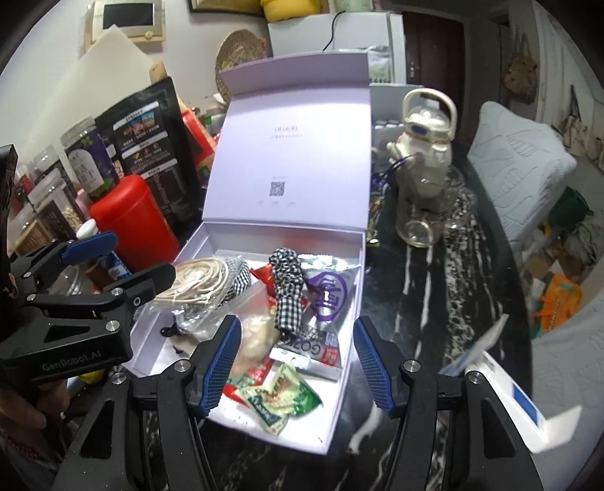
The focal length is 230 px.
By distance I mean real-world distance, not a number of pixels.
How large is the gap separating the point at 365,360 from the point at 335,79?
34.8 centimetres

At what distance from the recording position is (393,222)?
34.6 centimetres

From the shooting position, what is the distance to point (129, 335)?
0.08 metres

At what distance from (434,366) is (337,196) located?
0.717 feet

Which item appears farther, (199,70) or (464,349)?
(199,70)

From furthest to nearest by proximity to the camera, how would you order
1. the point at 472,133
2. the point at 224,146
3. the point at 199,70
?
the point at 472,133 > the point at 199,70 > the point at 224,146

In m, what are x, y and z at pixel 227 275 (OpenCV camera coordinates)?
(-0.066, 0.017, 0.215)

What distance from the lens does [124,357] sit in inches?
3.02

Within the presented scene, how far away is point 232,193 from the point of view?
29.8 cm

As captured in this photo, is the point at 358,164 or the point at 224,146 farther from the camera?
the point at 224,146

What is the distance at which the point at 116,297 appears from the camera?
0.291 feet

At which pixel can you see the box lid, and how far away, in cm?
[276, 188], 28.1 cm

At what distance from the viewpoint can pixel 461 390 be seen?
0.06 m

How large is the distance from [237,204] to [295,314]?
169 mm

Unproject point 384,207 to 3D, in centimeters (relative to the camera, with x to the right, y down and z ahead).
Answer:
(15.0, -8.5, 37.4)

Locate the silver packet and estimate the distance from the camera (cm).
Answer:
[325,302], 20.9 cm

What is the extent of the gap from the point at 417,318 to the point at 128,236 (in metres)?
0.38

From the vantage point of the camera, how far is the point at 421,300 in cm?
24.9

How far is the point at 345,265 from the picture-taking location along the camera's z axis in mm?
238
